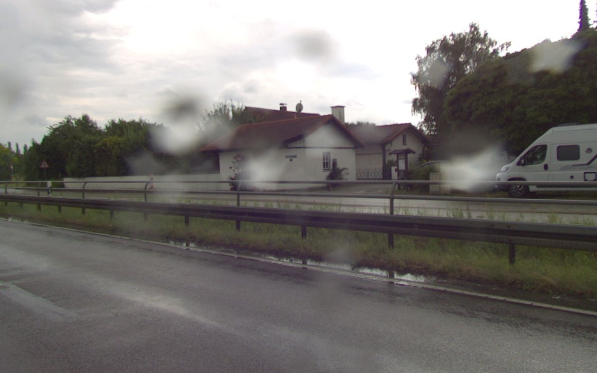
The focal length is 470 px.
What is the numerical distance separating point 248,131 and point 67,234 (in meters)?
22.6

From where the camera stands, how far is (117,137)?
43.4 m

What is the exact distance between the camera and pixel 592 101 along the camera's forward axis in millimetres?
19070

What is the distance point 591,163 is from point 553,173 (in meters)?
1.24

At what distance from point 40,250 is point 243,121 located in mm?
29037

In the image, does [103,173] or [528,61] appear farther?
[103,173]

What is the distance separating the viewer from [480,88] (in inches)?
860

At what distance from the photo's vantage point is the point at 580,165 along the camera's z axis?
16.7 m

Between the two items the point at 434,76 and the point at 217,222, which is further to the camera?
the point at 434,76

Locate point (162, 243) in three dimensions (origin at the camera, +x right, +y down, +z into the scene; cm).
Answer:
(-326, 131, 1135)

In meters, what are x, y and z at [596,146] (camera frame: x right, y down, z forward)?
(10.27, -1.37, 16.31)

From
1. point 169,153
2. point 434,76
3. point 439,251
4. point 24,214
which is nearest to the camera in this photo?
point 439,251

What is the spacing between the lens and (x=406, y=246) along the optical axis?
8.60 meters

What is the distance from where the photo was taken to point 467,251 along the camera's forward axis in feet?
26.4

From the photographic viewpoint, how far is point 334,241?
936 cm

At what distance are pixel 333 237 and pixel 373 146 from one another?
30.7 metres

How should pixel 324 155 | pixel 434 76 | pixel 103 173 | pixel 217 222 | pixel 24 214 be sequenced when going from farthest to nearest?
pixel 434 76, pixel 103 173, pixel 324 155, pixel 24 214, pixel 217 222

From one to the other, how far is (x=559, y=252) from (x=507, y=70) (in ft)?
53.3

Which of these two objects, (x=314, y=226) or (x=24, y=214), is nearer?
(x=314, y=226)

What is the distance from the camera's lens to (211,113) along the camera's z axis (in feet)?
127

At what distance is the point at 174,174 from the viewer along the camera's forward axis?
34.9 m

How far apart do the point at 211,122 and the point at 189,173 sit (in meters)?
6.73

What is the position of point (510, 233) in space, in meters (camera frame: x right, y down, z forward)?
(2.90, 0.63, 6.53)
